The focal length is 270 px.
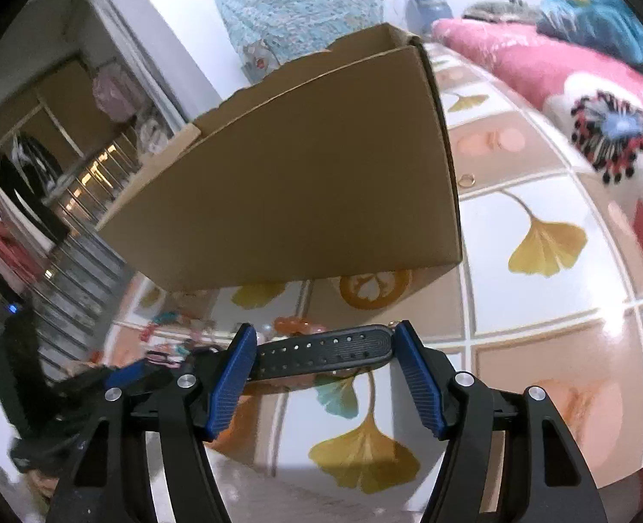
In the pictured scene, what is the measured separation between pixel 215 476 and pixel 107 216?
0.26m

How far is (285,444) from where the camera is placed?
11.5cm

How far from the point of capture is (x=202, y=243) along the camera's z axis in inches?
6.38

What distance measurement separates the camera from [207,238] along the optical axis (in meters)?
0.15

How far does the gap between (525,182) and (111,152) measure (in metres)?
3.07

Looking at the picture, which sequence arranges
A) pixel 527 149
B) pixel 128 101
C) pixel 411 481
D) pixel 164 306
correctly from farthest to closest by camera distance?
pixel 128 101 → pixel 164 306 → pixel 527 149 → pixel 411 481

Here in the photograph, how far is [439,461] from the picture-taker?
0.08 meters

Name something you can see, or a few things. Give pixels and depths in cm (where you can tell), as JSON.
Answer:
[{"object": "box", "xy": [302, 187], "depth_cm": 10.8}, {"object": "perforated strap", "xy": [326, 350], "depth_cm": 12.3}, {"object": "table", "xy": [534, 290], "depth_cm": 9.7}, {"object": "small ring", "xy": [466, 179]}]

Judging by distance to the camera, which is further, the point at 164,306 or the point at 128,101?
the point at 128,101

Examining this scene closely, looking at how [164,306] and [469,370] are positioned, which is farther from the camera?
[164,306]

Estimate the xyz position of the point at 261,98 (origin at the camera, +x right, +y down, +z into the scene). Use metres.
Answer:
(-0.075, -0.201, 0.276)

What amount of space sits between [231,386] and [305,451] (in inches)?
2.44

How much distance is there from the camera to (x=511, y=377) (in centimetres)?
8.4

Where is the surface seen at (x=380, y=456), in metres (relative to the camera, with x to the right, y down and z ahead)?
(0.026, 0.088, 0.093)

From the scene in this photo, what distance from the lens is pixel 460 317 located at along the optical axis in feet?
0.38

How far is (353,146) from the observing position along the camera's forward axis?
88mm

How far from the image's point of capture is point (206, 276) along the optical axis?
8.11 inches

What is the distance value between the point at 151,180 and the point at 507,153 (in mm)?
234
